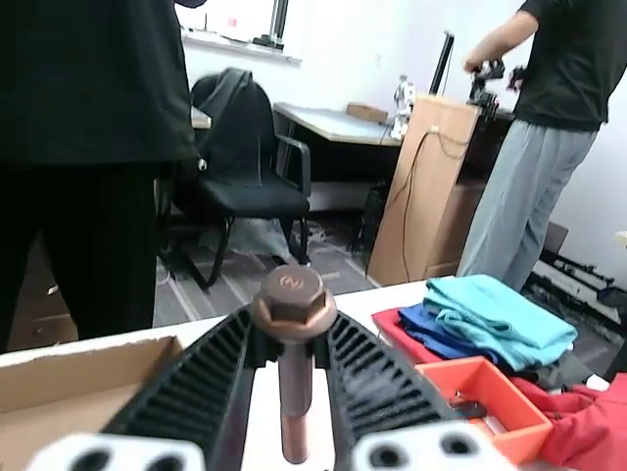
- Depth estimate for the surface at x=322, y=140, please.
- Approx. 241.9 centimetres
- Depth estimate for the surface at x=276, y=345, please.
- Approx. 12.5 centimetres
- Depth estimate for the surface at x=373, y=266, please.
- Approx. 223.6 centimetres
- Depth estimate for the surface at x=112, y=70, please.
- Approx. 63.7 centimetres
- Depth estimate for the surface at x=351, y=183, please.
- Approx. 269.1 centimetres
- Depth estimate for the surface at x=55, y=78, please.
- Approx. 59.5 centimetres
